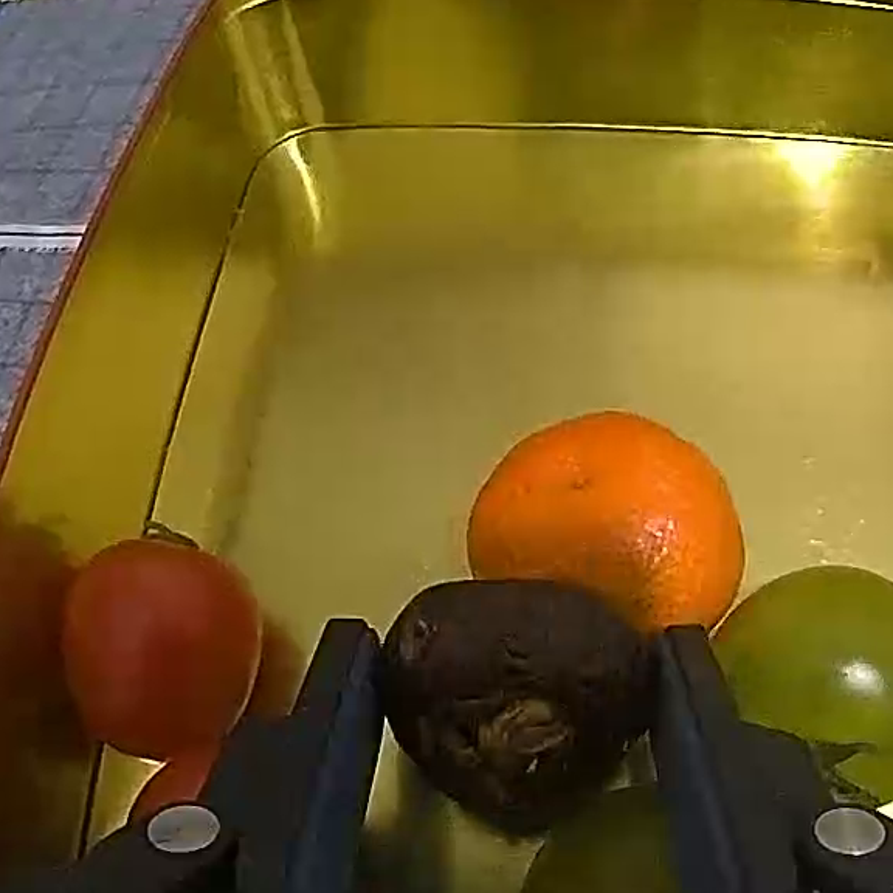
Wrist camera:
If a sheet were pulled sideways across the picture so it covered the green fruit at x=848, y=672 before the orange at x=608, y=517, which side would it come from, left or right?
right
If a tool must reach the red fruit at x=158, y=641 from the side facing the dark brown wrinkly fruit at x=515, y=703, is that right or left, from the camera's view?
right
